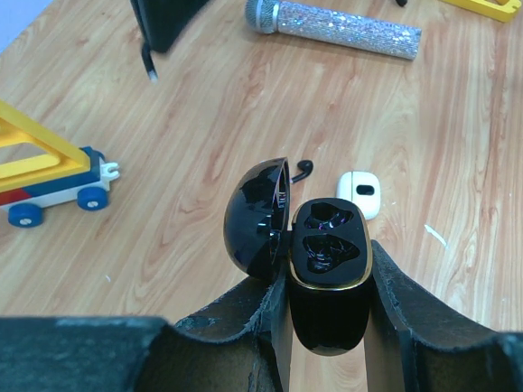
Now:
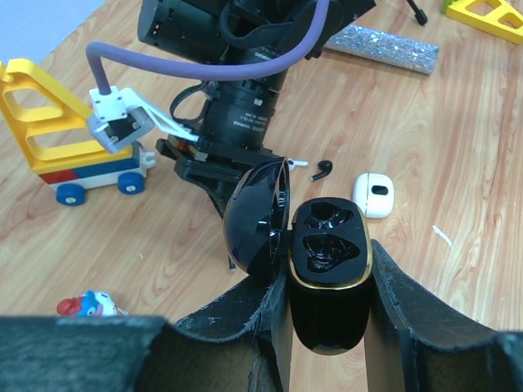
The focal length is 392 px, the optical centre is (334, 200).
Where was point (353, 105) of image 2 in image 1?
[332, 97]
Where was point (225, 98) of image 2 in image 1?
moved
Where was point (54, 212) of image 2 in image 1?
[8, 236]
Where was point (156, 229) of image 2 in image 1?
[124, 248]
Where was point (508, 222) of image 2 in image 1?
[504, 216]
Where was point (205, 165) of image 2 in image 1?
moved
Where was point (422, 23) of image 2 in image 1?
[401, 4]
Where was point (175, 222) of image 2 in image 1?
[144, 238]
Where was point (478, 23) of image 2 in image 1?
[461, 2]
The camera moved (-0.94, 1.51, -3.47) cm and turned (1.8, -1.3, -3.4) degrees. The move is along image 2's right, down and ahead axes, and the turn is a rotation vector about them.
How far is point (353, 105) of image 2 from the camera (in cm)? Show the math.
Same point in image 1: (332, 97)
Lens distortion: small
Corrected for the turn = (332, 97) rotated by (-1.8, 1.3, 3.4) degrees = (347, 110)
Disparity in x = 347 - 353 = -6 px, too small to triangulate
Depth ≈ 52.4 cm
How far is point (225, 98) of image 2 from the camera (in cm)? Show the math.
Same point in image 1: it moved, so can't triangulate
Depth ≈ 32.2 cm
